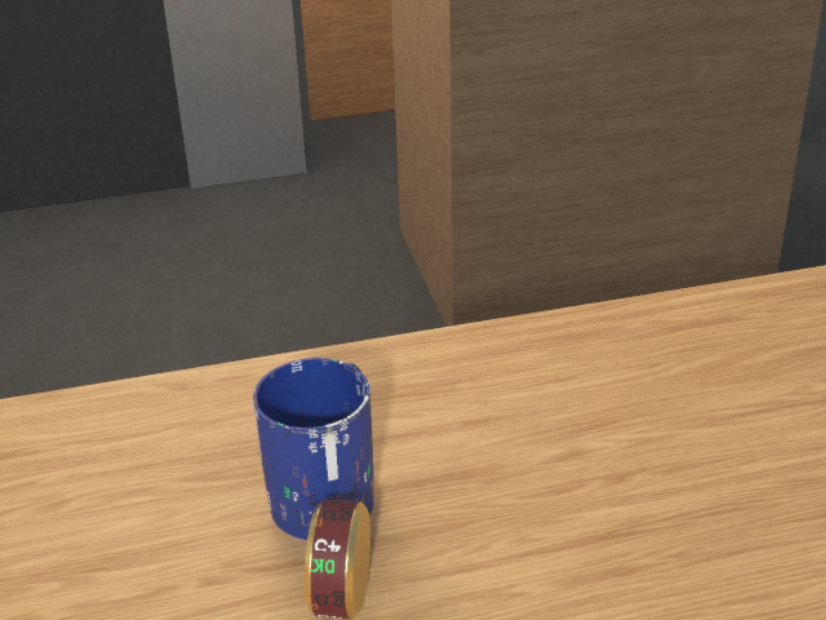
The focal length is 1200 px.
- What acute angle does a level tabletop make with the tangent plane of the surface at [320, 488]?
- 89°
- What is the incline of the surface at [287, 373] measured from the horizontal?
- 89°
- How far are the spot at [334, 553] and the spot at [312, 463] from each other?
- 9.0cm
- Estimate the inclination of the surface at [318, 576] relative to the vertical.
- 28°
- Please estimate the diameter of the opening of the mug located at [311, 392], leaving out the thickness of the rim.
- 8.6cm
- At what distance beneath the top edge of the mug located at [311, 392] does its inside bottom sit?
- 11.1cm
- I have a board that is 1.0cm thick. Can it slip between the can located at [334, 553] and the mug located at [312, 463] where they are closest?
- yes
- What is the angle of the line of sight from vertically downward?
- 56°
